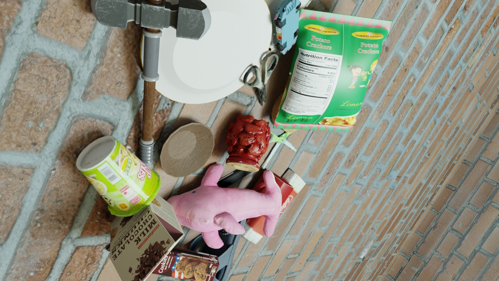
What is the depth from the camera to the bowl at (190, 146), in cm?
67.9
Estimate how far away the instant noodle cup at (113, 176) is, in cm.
57.7
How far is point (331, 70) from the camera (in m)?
0.698
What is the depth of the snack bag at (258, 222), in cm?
98.1
